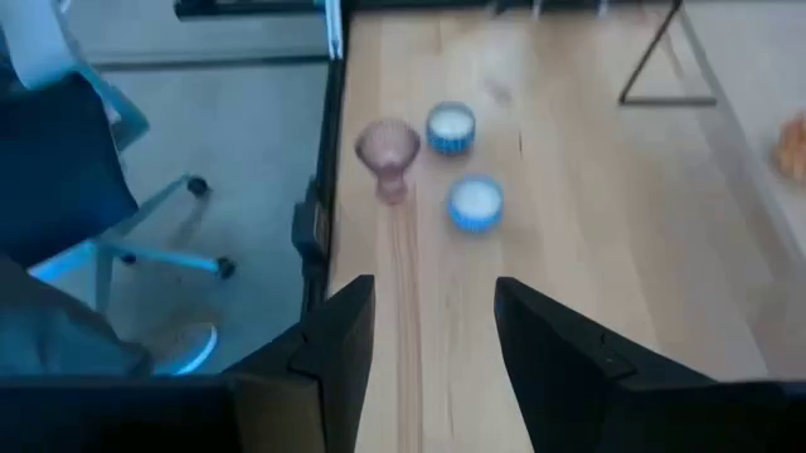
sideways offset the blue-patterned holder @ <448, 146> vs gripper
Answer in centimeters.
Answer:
4.7 centimeters to the right
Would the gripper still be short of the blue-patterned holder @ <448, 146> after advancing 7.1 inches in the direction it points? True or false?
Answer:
true
